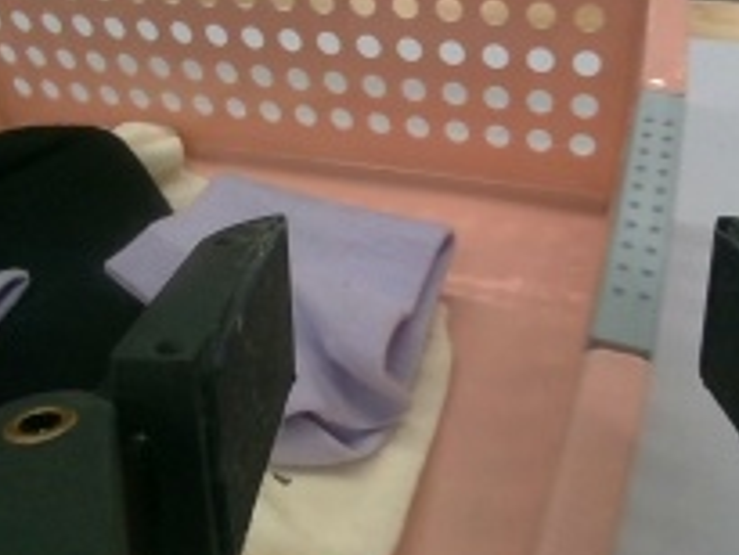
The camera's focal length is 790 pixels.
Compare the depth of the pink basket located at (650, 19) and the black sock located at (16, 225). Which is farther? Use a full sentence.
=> Of the pink basket located at (650, 19) and the black sock located at (16, 225), the more remote from the camera is the black sock.
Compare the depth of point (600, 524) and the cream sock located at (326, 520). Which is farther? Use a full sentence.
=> Of point (600, 524) and the cream sock located at (326, 520), the more remote from the camera is the cream sock located at (326, 520).
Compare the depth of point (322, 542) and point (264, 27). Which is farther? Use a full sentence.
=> Of point (322, 542) and point (264, 27), the more remote from the camera is point (264, 27).
